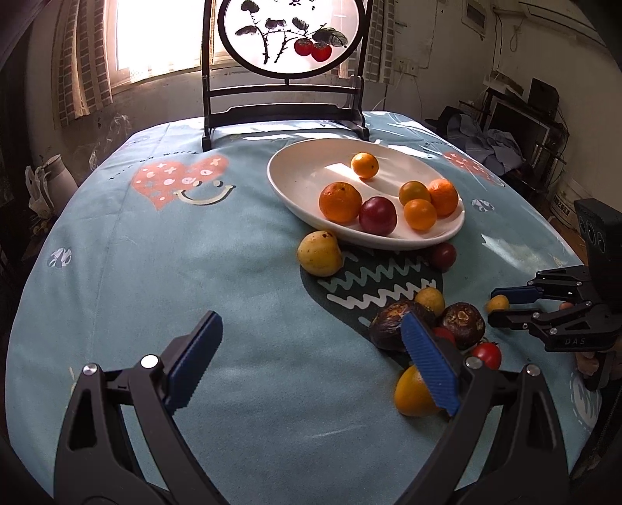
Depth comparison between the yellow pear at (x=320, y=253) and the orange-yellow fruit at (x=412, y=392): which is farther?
The yellow pear
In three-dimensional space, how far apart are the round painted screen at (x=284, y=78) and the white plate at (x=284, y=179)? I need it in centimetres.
About 30.0 centimetres
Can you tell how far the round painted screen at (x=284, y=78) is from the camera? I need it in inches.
About 16.3 inches
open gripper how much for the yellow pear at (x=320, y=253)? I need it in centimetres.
About 3.5 centimetres
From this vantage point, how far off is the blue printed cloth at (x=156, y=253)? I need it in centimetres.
About 19.9 centimetres
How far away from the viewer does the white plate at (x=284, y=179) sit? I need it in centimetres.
About 29.0 centimetres
